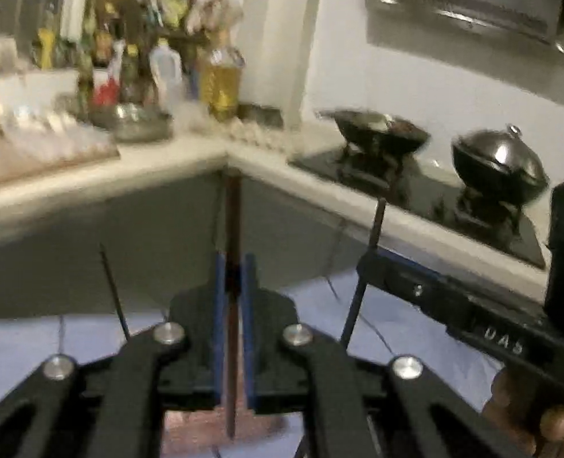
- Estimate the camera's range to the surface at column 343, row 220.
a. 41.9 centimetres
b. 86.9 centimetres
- b.
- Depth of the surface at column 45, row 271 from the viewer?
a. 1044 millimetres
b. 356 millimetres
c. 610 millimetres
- c.
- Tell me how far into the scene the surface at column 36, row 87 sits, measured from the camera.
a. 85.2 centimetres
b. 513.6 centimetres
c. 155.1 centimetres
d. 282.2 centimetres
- a.
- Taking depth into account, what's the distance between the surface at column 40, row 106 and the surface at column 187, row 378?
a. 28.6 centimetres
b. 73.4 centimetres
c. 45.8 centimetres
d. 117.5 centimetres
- d.
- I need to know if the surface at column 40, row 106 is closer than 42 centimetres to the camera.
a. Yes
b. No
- b.
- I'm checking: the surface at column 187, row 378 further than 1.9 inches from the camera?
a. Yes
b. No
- a.
